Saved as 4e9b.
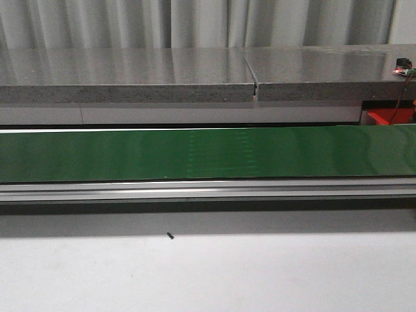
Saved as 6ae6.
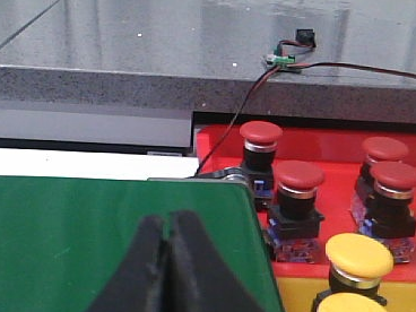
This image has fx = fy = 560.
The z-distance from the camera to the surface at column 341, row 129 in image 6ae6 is 61.2 cm.
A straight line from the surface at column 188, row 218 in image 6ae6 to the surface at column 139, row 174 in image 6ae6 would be 46.2 cm long.
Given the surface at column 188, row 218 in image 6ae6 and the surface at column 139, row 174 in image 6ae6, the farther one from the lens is the surface at column 139, row 174 in image 6ae6.
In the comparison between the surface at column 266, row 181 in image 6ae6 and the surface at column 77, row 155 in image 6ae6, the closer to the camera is the surface at column 266, row 181 in image 6ae6.
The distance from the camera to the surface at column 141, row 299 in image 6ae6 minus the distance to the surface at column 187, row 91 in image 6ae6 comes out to -48.6 cm.
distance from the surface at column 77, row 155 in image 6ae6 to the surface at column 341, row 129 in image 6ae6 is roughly 28.6 cm
